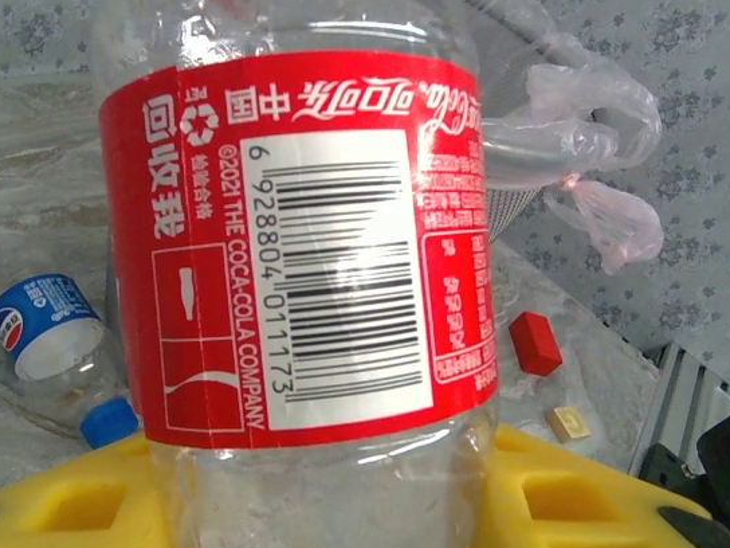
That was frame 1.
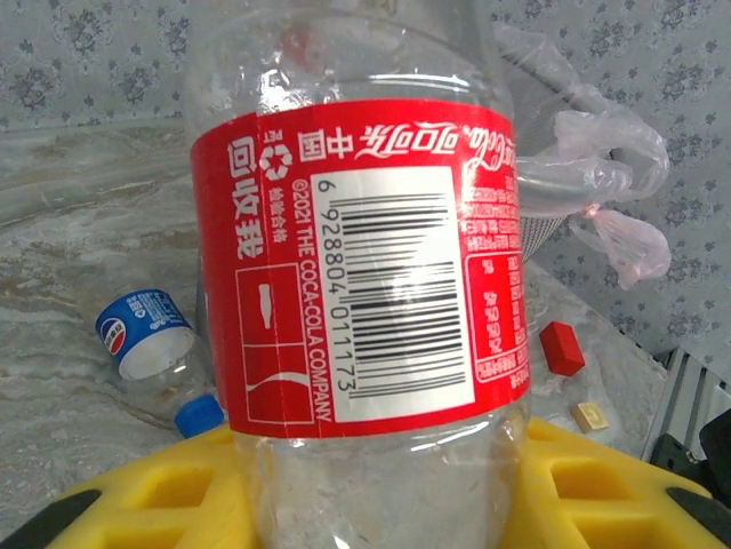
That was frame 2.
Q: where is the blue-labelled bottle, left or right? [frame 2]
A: Left.
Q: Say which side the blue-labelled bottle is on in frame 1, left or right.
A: Left.
